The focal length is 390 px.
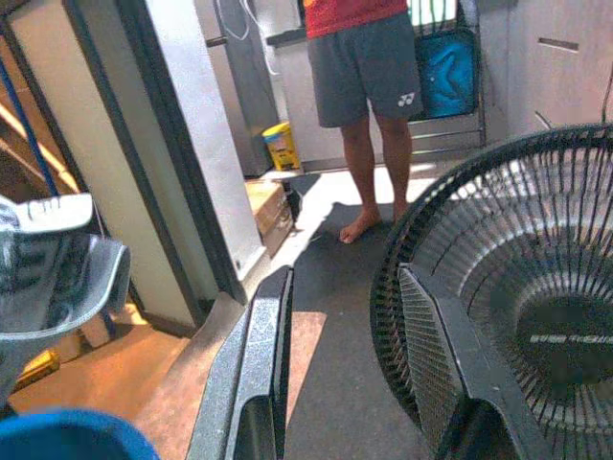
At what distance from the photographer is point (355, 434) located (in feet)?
2.601

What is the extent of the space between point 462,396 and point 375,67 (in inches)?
50.03

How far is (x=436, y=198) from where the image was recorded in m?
0.328

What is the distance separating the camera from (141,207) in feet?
3.247

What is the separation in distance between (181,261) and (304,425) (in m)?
0.524

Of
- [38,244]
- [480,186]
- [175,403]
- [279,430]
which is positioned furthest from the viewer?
[175,403]

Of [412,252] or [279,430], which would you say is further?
[412,252]

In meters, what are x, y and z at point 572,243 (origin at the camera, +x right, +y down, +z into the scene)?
(0.209, 0.015, 0.304)

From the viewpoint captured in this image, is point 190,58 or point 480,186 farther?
point 190,58

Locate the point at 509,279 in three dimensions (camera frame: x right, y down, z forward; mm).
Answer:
(171, 46, 328)

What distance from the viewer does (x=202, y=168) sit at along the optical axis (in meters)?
1.090

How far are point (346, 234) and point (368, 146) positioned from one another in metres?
0.333

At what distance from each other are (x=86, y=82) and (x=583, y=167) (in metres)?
0.983

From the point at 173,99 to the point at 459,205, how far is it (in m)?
0.878

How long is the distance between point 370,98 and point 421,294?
1277 mm

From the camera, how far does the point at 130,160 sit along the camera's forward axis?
0.922 m

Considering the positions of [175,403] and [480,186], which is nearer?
[480,186]

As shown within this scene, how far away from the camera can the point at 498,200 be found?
320mm

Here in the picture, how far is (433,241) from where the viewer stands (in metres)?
0.342

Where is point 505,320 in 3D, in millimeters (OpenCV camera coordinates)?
(169, 81, 330)

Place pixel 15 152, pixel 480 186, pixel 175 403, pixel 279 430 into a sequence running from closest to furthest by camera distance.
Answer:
pixel 279 430 < pixel 480 186 < pixel 175 403 < pixel 15 152

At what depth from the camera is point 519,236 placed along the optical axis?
0.320 m

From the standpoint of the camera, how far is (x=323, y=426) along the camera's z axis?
2.698 feet
